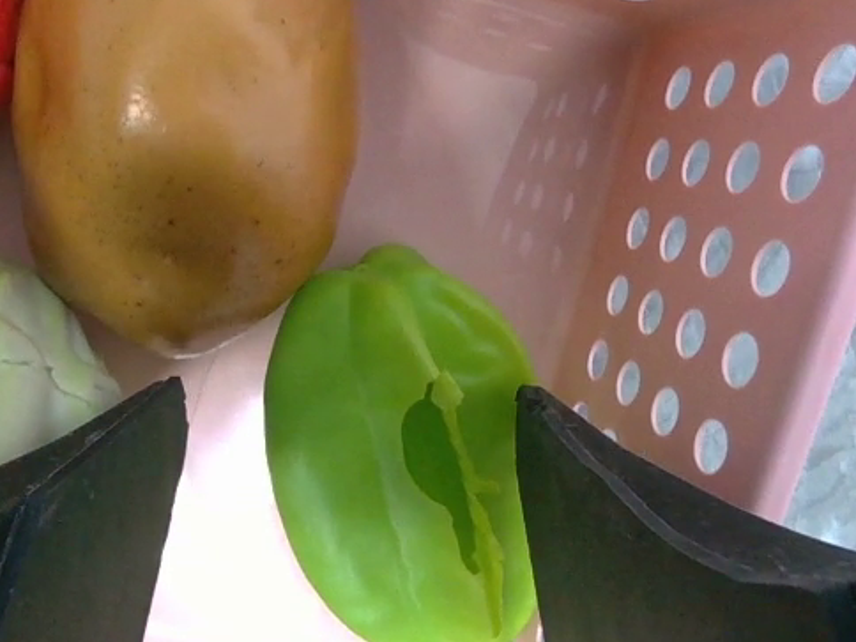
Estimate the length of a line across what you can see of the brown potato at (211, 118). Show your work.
True size ≈ 5.8 cm
Endpoints: (13, 118), (356, 118)
Size in the image = 356 - 13 = 343 px
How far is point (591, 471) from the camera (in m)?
0.097
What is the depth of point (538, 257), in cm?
18.4
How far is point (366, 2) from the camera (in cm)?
16.8
